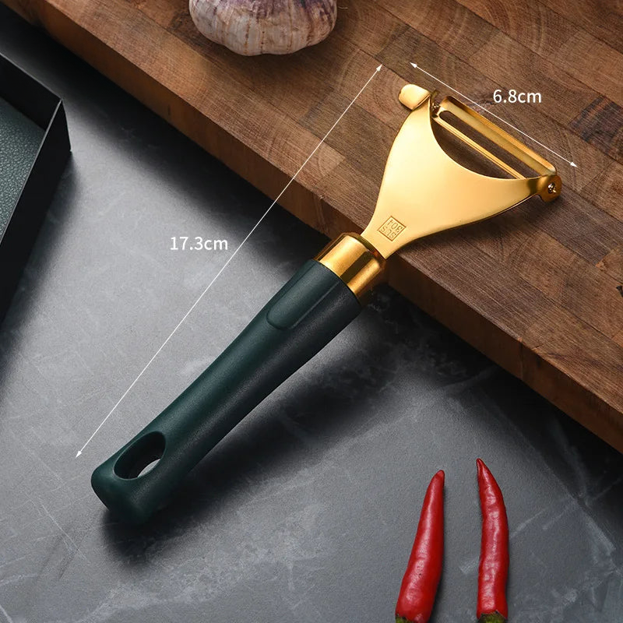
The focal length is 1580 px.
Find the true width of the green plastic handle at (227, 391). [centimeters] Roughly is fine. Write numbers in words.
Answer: Two centimetres.
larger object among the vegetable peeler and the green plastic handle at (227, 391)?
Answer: The vegetable peeler.
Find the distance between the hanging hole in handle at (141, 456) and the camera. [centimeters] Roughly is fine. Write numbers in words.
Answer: Fifty-one centimetres.
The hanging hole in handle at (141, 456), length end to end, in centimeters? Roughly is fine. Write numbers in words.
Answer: Two centimetres.
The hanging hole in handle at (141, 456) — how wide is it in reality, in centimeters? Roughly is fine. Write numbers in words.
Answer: One centimetre.
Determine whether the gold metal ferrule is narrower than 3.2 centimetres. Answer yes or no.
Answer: Yes.
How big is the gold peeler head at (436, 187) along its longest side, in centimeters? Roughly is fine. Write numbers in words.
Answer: Eight centimetres.
